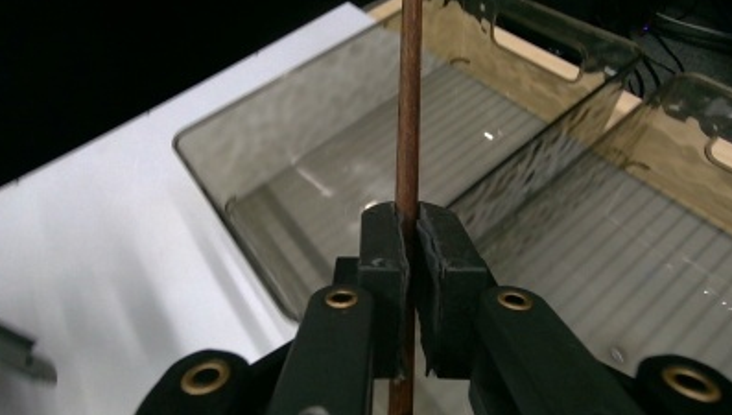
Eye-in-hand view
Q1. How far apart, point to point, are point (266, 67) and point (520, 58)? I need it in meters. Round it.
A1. About 0.24 meters apart.

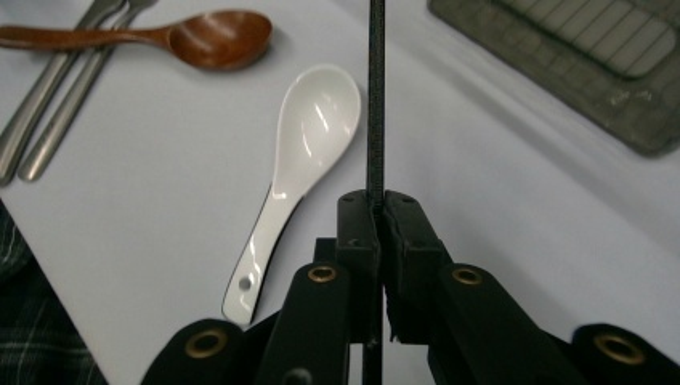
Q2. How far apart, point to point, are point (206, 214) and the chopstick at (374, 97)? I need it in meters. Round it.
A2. About 0.12 meters apart.

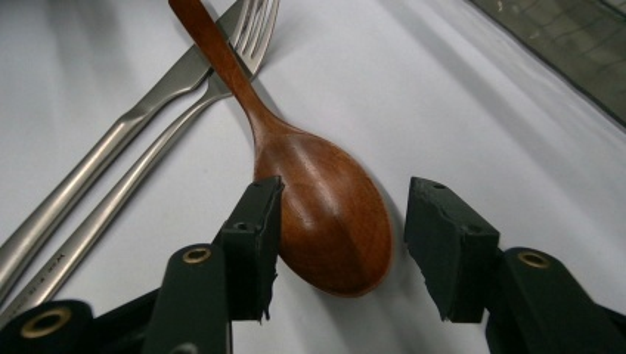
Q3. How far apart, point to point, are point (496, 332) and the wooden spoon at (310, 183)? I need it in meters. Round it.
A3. About 0.06 meters apart.

